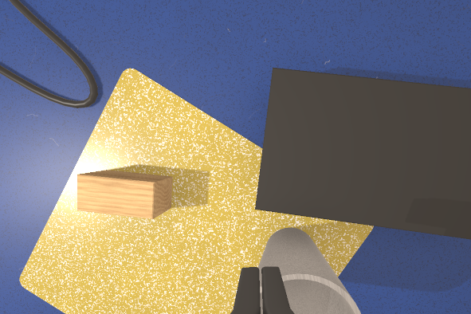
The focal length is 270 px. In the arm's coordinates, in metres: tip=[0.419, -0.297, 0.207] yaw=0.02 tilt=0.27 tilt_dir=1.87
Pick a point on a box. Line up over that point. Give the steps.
Box: at (386, 154)
Going straight down, the gripper lands at: (269, 204)
Gap right in the image ≈ 0.084 m
Gap up in the image ≈ 0.046 m
Image right, in the arm's axes = (cos(yaw), sin(yaw)) = (cos(0.02), sin(0.02)) = (1.000, 0.020)
Image up, in the arm's axes = (-sin(yaw), cos(yaw)) = (-0.020, 1.000)
Move = gap right * image right + gap up * image up = 0.084 * (1.000, 0.020) + 0.046 * (-0.020, 1.000) = (0.083, 0.048) m
New position = tip + move = (0.419, -0.297) + (0.083, 0.048) = (0.502, -0.249) m
Distance to move = sqrt(0.083^2 + 0.048^2) = 0.096 m
Lined up before moving (within 0.02 m)? 0.096 >= 0.02, so no
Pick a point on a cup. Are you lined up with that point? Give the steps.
Cup: at (312, 300)
Going straight down, the gripper lands at: (269, 204)
Gap right in the image ≈ 0.033 m
Gap up in the image ≈ -0.066 m
Image right, in the arm's axes = (cos(yaw), sin(yaw)) = (cos(0.02), sin(0.02)) = (1.000, 0.020)
Image up, in the arm's axes = (-sin(yaw), cos(yaw)) = (-0.020, 1.000)
Move = gap right * image right + gap up * image up = 0.033 * (1.000, 0.020) + (-0.066) * (-0.020, 1.000) = (0.034, -0.065) m
New position = tip + move = (0.419, -0.297) + (0.034, -0.065) = (0.453, -0.362) m
Distance to move = sqrt(0.034^2 + (-0.065)^2) = 0.073 m
Lined up (within 0.02 m)? 0.073 >= 0.02, so no
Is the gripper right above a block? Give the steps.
Block: at (124, 194)
Going straight down, the gripper lands at: (269, 204)
Gap right in the image ≈ -0.117 m
Gap up in the image ≈ 0.020 m
Image right, in the arm's axes = (cos(yaw), sin(yaw)) = (cos(0.02), sin(0.02)) = (1.000, 0.020)
Image up, in the arm's axes = (-sin(yaw), cos(yaw)) = (-0.020, 1.000)
Move = gap right * image right + gap up * image up = -0.117 * (1.000, 0.020) + 0.020 * (-0.020, 1.000) = (-0.117, 0.018) m
New position = tip + move = (0.419, -0.297) + (-0.117, 0.018) = (0.302, -0.279) m
Distance to move = sqrt((-0.117)^2 + 0.018^2) = 0.118 m
Lined up (within 0.02 m)? 0.118 >= 0.02, so no
